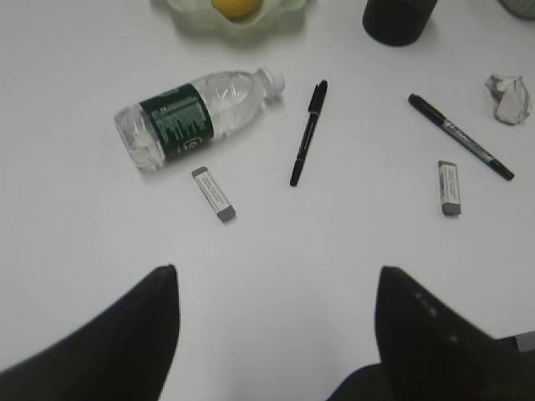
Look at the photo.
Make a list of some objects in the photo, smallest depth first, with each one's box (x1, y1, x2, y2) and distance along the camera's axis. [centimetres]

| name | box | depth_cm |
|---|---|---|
| clear plastic bottle | [114, 68, 285, 170] | 36.9 |
| small gray white bar | [191, 166, 236, 222] | 38.7 |
| small gray white bar | [439, 160, 461, 216] | 42.0 |
| black marker pen | [408, 94, 514, 180] | 46.5 |
| crumpled white paper | [485, 74, 532, 124] | 47.2 |
| black cup | [363, 0, 437, 46] | 49.2 |

